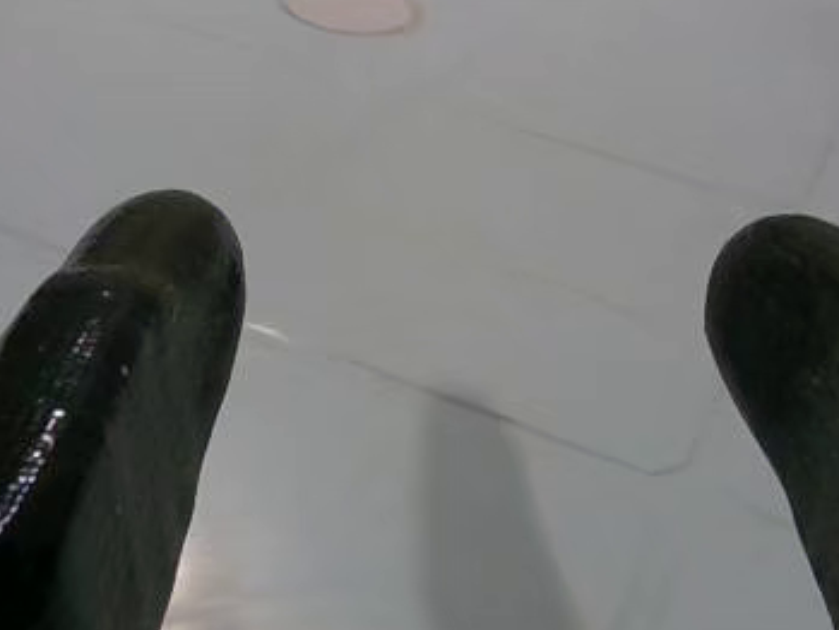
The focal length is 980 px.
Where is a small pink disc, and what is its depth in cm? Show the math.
Pixel: (354, 10)
Endpoints: (282, 7), (419, 7)
Size in pixels = 419 − 282 = 137 px
Actual size ≈ 5.8 cm
Depth = focal length × actual size ÷ size in pixels = 980 × 5.8 ÷ 137 = 41.5 cm
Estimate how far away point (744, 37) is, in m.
0.439
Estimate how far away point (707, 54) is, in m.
0.415
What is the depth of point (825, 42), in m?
0.451
